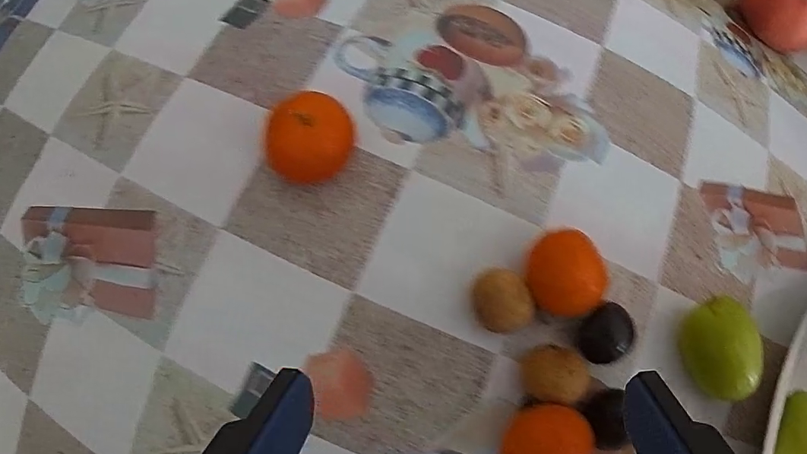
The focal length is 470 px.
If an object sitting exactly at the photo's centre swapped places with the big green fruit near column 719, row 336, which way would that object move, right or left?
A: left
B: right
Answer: B
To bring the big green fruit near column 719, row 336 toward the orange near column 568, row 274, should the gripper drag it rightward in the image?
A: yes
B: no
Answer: B
